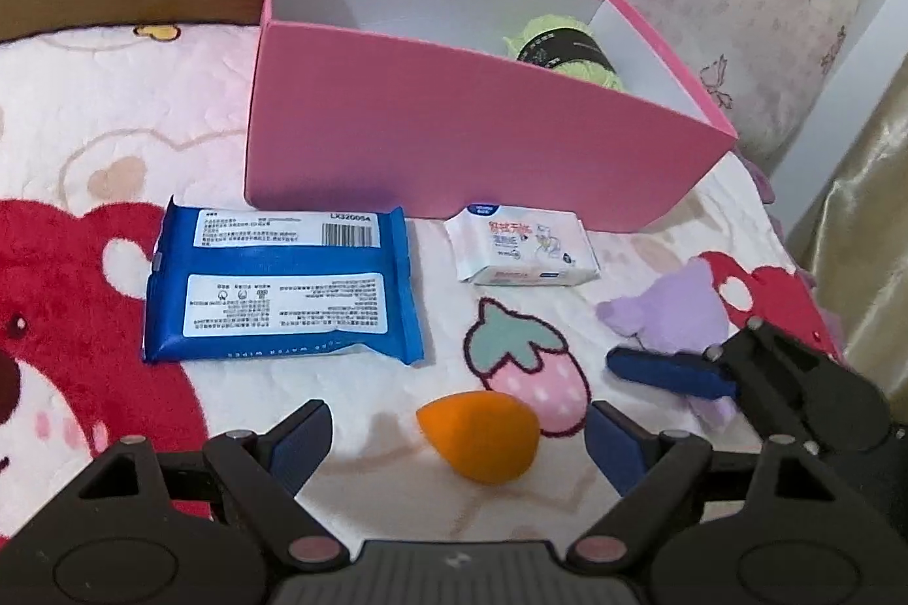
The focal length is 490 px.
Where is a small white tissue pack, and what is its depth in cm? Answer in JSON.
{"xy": [523, 247], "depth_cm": 27.0}
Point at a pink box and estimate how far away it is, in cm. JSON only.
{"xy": [469, 140], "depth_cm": 22.7}
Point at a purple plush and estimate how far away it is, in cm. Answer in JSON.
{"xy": [679, 315], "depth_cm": 27.0}
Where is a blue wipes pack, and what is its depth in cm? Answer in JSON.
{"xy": [284, 283], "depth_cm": 20.8}
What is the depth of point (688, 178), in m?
0.30
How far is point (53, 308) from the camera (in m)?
0.17
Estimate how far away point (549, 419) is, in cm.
23.7
